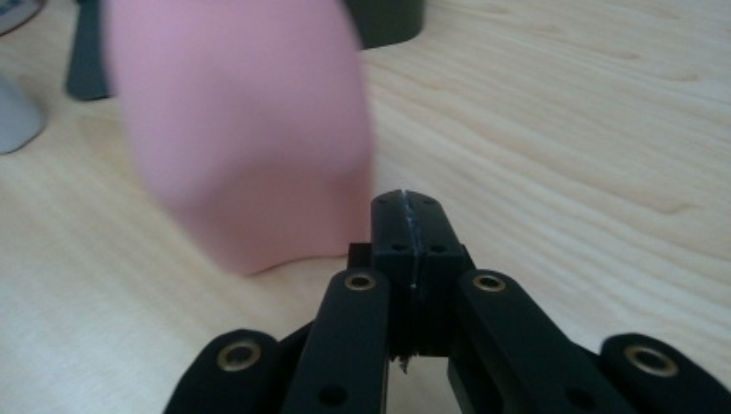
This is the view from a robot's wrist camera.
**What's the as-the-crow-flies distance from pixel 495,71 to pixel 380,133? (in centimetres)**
8.5 centimetres

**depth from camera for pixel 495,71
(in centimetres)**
22.1 centimetres

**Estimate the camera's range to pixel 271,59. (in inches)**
3.4 inches

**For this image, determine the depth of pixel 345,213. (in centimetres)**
11.7 centimetres

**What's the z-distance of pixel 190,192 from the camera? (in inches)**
3.9 inches

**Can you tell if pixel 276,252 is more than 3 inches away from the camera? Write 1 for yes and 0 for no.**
1

